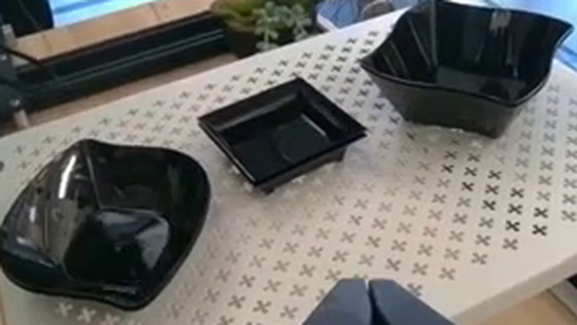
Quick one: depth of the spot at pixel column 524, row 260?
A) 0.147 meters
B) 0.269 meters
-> B)
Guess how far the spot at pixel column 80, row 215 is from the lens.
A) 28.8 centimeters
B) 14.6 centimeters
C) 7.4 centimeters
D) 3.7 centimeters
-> A)
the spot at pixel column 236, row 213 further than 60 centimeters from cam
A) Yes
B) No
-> B)
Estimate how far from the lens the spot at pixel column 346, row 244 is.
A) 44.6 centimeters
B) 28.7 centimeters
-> B)
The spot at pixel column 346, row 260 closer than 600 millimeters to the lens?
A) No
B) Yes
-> B)
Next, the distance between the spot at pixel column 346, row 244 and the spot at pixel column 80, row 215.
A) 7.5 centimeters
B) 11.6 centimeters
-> B)
